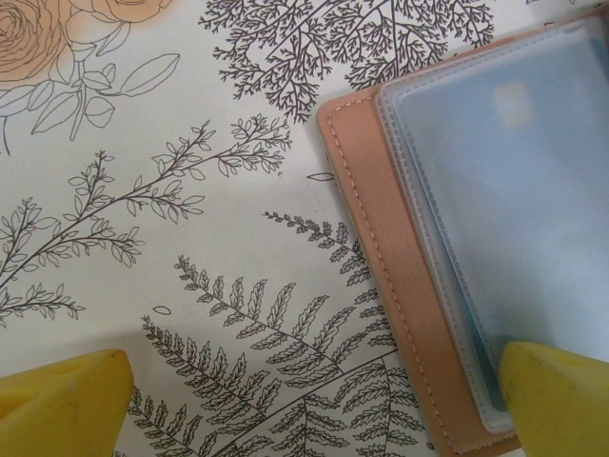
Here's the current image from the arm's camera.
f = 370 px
Identify whether the open card holder at pixel (x=381, y=238) is left or right of the gripper in the image. Answer: right
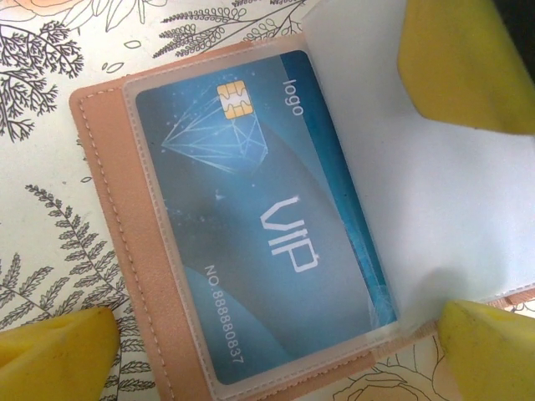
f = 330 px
Identify whether the tan card holder at pixel (x=104, y=209) is left or right of the gripper in the image. Answer: left
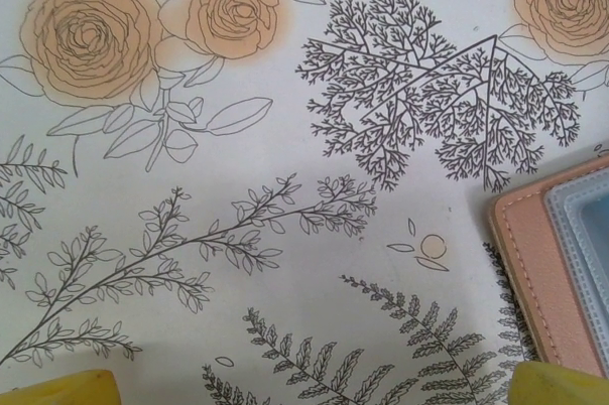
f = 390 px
Identify whether the holder at pixel (x=544, y=271) is left or right of the gripper in the image. Answer: right
